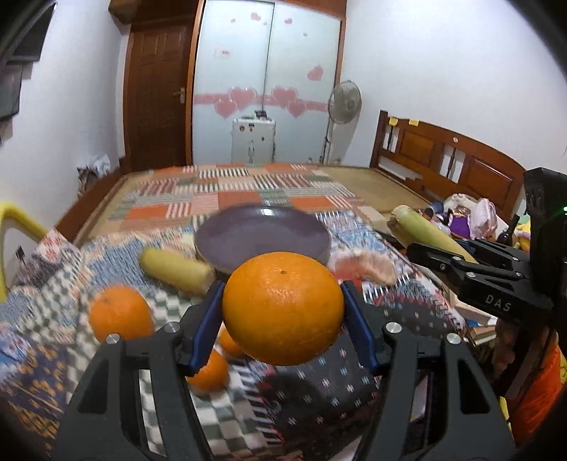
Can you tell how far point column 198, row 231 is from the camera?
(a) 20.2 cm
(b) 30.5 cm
b
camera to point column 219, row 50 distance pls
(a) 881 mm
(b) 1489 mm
b
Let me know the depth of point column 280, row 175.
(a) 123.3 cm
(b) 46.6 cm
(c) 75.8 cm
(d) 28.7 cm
a
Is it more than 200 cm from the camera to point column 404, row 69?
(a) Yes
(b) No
b
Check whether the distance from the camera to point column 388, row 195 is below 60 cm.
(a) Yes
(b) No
b
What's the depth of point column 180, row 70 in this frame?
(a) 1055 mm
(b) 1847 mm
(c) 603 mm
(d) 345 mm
b
